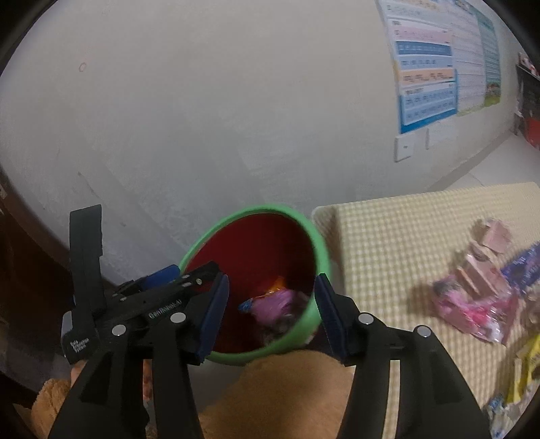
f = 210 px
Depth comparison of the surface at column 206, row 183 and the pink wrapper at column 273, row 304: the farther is the surface at column 206, row 183.
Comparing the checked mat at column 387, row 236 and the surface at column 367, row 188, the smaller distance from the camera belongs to the checked mat at column 387, row 236.
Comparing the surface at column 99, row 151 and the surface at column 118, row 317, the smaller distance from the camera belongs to the surface at column 118, row 317.
